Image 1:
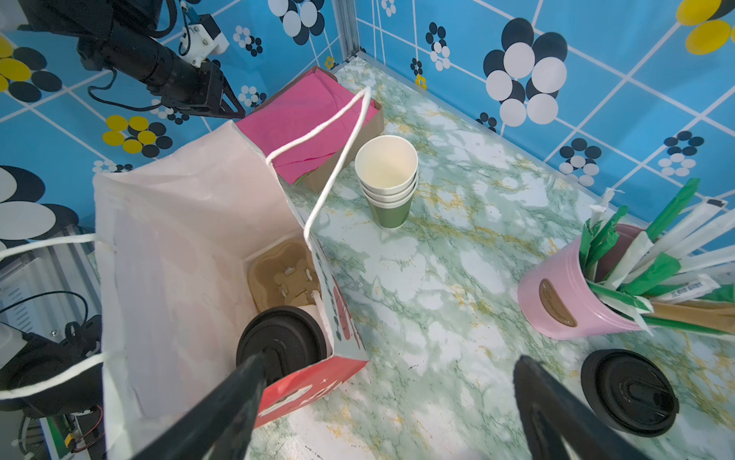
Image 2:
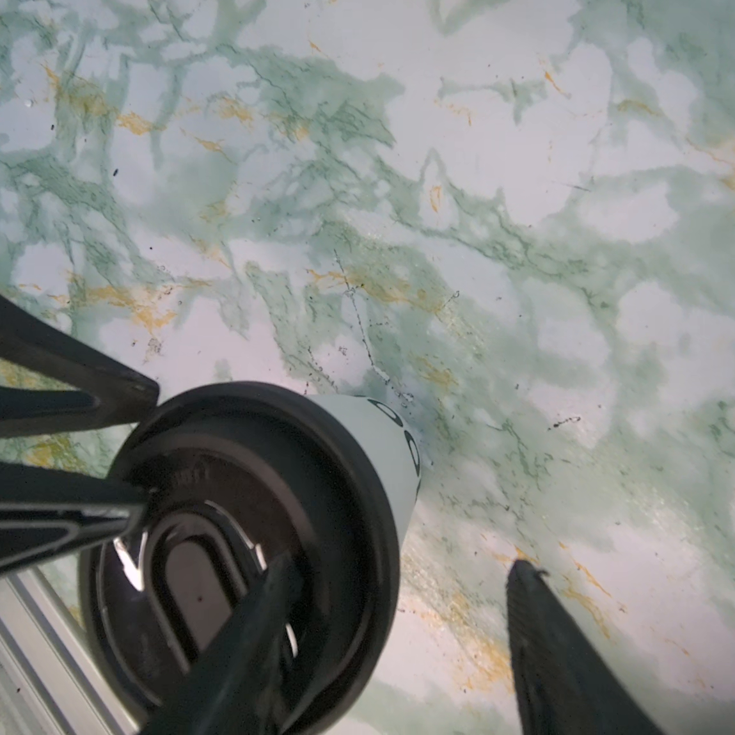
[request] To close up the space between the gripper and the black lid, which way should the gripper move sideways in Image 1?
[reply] right
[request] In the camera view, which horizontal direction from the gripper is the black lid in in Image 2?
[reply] left
